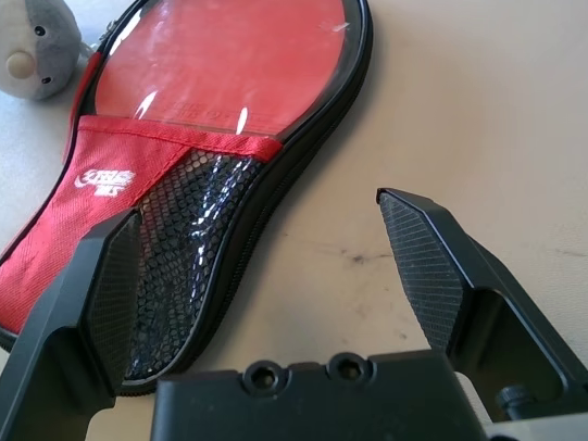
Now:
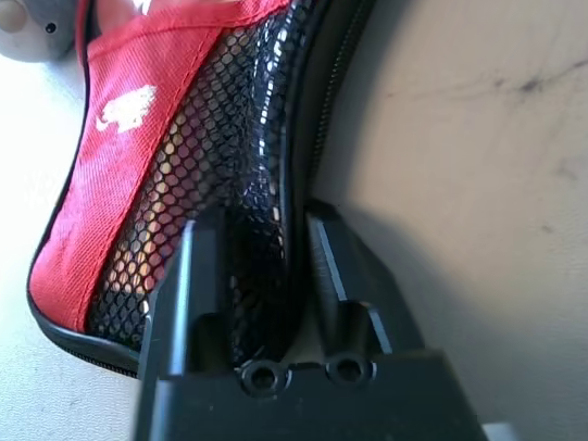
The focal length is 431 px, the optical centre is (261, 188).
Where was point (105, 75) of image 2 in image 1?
[93, 148]
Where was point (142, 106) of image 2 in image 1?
[120, 184]
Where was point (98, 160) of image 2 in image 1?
[69, 208]
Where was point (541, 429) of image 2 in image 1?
out of view
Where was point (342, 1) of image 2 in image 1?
[273, 171]
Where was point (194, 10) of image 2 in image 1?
[175, 131]
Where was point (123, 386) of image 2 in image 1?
hidden
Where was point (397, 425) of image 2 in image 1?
on the gripper
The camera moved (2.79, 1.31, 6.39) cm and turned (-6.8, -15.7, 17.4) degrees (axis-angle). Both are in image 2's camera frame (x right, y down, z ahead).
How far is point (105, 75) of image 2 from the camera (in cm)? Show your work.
Same point in image 1: (93, 148)
Lens distortion: small
With the camera's turn undone = (93, 148) rotated by (6.8, 15.7, -17.4) degrees = (205, 133)
Disparity in x = 205 - 105 = 100 px
Pixels from centre = 205 - 261 = -56 px
Depth = (focal length * move right - pixels from centre * move ahead) / disparity = (431 * 2.79 - (-56) * 6.39) / 100 = (1202.49 - (-357.84)) / 100 = 1560.33 / 100 = 15.6 cm
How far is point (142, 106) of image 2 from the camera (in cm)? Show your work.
Same point in image 1: (120, 184)
Lens distortion: small
With the camera's turn undone = (120, 184) rotated by (6.8, 15.7, -17.4) degrees = (238, 158)
Disparity in x = 238 - 142 = 96 px
Pixels from centre = 238 - 261 = -23 px
Depth = (focal length * move right - pixels from centre * move ahead) / disparity = (431 * 2.79 - (-23) * 6.39) / 96 = (1202.49 - (-146.97)) / 96 = 1349.46 / 96 = 14.1 cm
